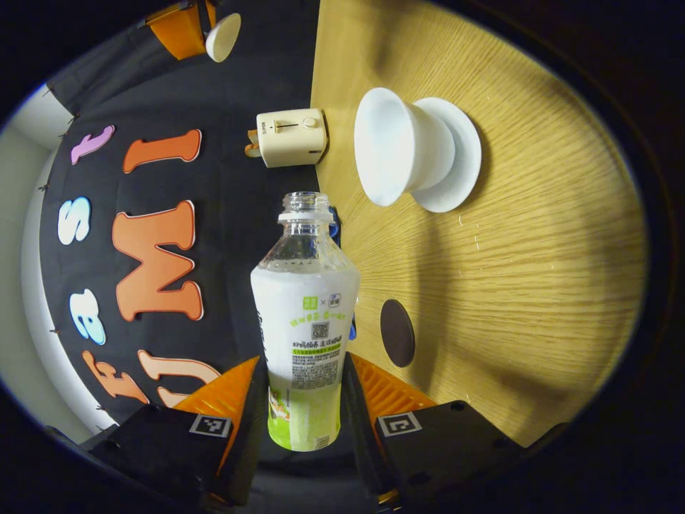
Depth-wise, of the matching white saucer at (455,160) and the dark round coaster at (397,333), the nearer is the matching white saucer.
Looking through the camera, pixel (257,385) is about 9.6 cm away.
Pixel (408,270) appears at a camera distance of 24.0 cm.
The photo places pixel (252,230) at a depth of 56.3 cm.
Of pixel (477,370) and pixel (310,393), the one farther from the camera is pixel (477,370).
